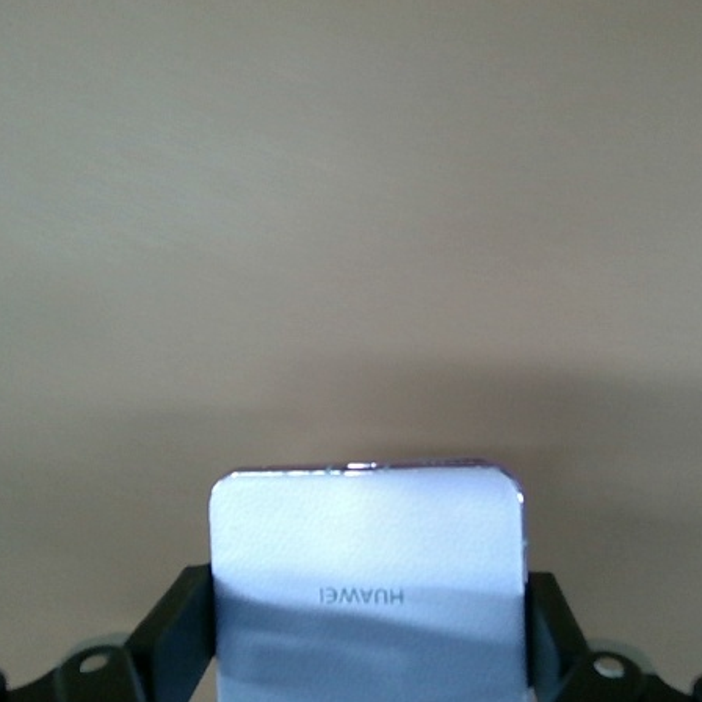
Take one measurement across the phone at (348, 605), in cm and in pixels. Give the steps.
True size ≈ 7.1 cm
Endpoints: (216, 608), (522, 602)
Size in pixels = √((522 − 216)² + (608 − 602)²) = 306 px
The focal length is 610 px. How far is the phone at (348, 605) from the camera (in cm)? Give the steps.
Depth = focal length × true size ÷ size in pixels = 610 × 7.1 ÷ 306 = 14.2 cm
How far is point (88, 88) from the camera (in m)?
0.23
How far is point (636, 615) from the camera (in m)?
0.27
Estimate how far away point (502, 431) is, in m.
0.25
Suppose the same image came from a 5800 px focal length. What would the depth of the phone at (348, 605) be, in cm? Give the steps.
Depth = focal length × true size ÷ size in pixels = 5800 × 7.1 ÷ 306 = 134.6 cm
